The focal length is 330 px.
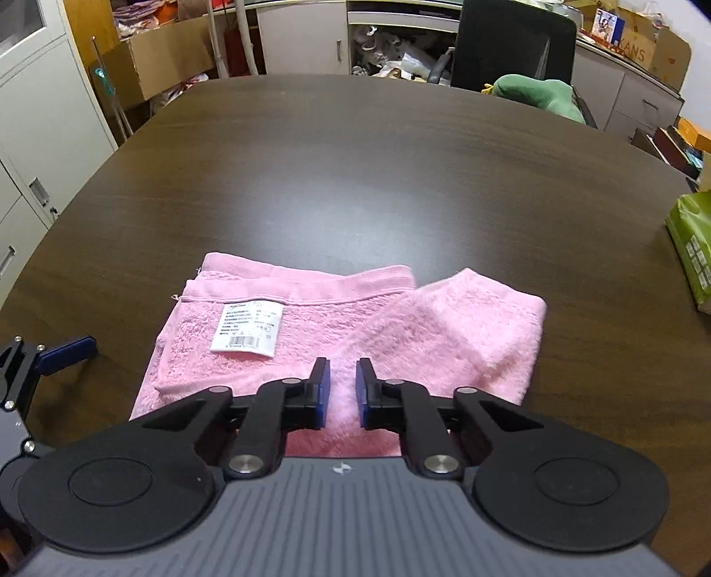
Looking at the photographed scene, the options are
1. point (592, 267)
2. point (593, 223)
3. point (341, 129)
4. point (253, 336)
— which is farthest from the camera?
point (341, 129)

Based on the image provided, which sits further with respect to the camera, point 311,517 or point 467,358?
point 467,358

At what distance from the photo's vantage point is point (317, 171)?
302 mm

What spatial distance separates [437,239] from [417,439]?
205 millimetres

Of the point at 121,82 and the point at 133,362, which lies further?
the point at 121,82

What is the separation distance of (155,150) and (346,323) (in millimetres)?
373

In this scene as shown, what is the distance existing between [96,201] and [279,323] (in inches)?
12.67

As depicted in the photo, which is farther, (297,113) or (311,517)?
(297,113)

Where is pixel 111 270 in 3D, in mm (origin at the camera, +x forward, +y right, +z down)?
(247, -213, -18)

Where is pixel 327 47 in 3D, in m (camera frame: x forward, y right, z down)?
(1.153, -0.075, -1.057)

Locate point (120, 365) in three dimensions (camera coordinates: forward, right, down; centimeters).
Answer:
(19.6, -16.4, 5.5)

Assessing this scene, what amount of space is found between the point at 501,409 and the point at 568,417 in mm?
143

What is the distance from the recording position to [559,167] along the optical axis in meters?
0.31

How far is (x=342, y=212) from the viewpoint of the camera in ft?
0.88

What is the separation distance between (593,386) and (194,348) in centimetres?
26.3

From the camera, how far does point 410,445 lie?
65 millimetres

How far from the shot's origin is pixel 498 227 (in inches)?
10.07

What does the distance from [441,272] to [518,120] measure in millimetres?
318

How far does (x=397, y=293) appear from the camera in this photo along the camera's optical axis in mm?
177

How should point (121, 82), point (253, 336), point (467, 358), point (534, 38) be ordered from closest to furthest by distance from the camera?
point (467, 358) → point (253, 336) → point (534, 38) → point (121, 82)

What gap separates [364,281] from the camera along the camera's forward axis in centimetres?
20.0

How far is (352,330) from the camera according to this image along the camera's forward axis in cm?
16.5

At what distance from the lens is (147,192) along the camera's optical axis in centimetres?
30.5
